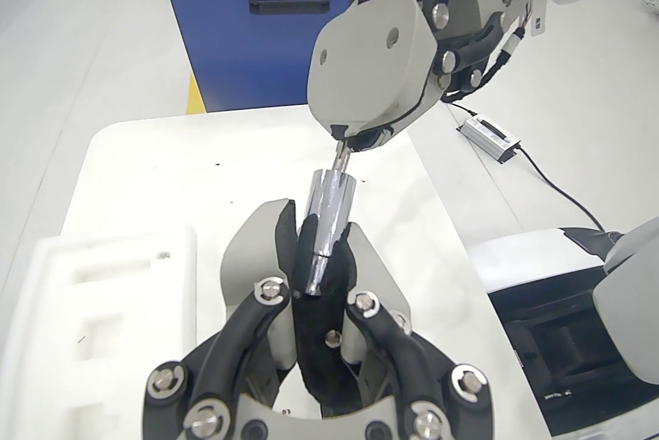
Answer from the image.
the power adapter at x=478, y=129 breadth (centimetres):
15
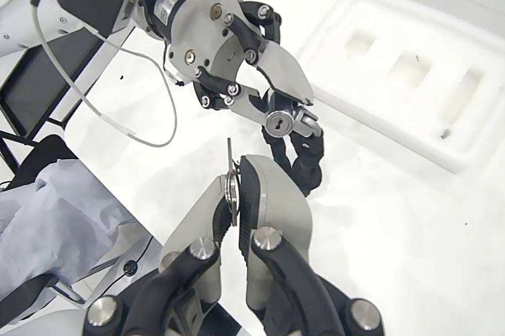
the white foam tray breadth (centimetres):
21
